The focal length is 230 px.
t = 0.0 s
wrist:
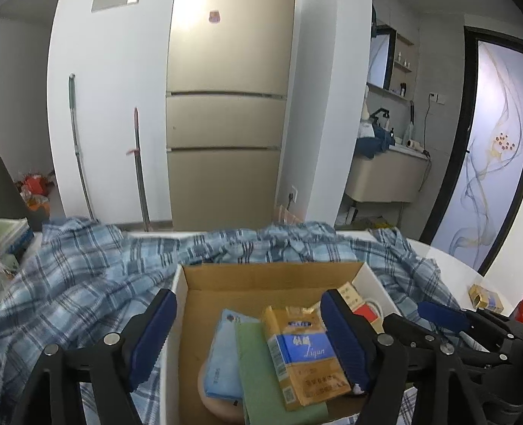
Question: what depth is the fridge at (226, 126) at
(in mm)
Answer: ~946mm

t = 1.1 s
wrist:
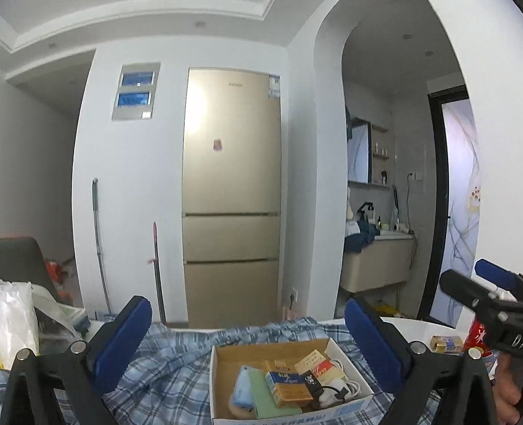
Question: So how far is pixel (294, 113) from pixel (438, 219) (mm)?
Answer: ~1529mm

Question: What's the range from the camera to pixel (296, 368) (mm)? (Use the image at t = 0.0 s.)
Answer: ~135mm

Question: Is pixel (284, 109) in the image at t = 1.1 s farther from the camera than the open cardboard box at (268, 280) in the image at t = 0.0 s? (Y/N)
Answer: Y

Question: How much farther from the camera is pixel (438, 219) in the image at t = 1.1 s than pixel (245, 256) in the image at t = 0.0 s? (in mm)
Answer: 1303mm

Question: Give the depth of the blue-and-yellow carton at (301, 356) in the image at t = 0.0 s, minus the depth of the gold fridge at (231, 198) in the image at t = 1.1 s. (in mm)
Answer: -1031mm

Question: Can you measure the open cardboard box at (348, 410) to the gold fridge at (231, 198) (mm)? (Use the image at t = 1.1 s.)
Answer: ~1050mm

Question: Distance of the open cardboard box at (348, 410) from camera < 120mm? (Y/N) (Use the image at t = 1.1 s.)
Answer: N

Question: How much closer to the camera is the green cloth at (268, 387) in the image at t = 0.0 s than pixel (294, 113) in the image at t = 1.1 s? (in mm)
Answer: 1527mm

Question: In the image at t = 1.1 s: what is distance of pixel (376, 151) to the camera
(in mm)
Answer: ~1990mm

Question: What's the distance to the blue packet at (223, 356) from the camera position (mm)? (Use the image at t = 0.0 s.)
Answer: ~151mm

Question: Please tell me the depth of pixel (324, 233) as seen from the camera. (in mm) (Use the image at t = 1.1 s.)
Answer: ~1433mm

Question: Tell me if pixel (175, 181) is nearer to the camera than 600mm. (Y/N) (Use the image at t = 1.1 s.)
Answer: N

